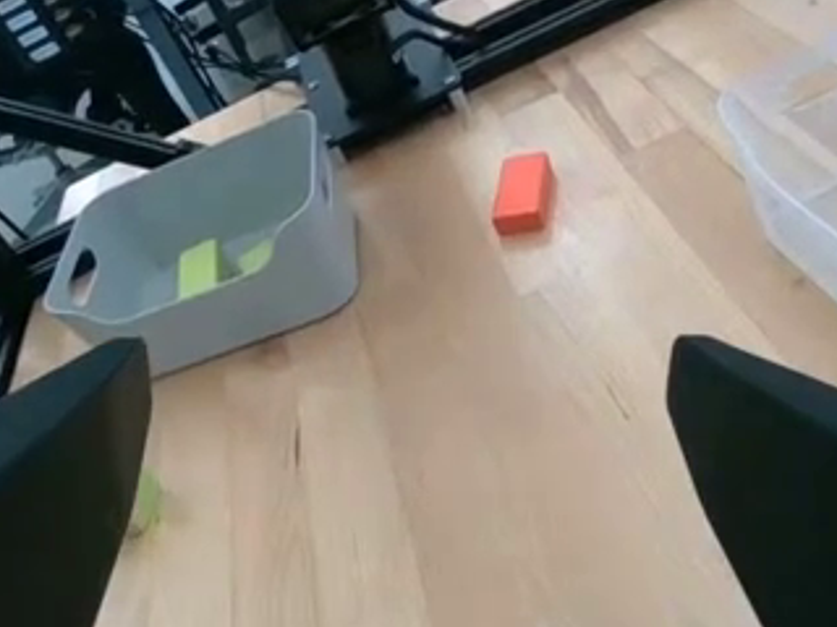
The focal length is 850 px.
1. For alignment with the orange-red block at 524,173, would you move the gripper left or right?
Right
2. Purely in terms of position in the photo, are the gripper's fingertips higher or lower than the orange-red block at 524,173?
Lower
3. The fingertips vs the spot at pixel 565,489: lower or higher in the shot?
Higher
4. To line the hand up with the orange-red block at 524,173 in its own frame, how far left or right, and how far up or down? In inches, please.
Right 4.1 inches, then down 4.2 inches
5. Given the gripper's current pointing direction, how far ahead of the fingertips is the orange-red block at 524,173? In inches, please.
~16.6 inches
